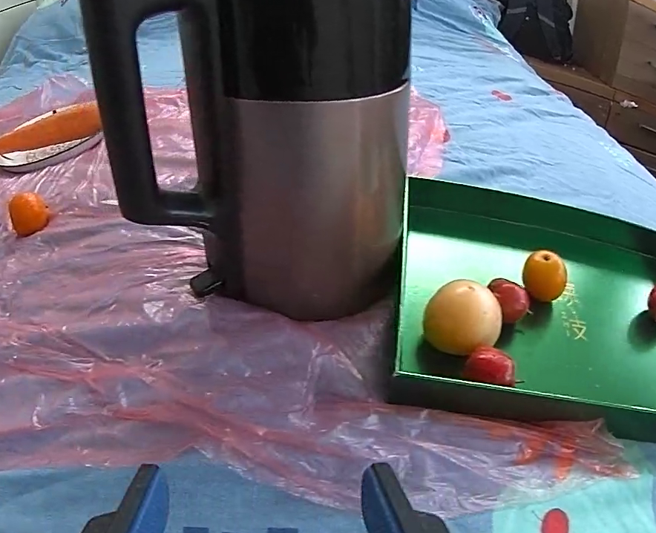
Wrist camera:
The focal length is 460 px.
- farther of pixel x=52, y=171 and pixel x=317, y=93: Pixel x=52, y=171.
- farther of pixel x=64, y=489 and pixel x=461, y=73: Pixel x=461, y=73.
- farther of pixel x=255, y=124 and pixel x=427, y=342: Pixel x=427, y=342.
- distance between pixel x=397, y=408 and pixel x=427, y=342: 63 mm.
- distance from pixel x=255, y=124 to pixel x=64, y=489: 228 mm.
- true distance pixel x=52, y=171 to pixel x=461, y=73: 751 mm.
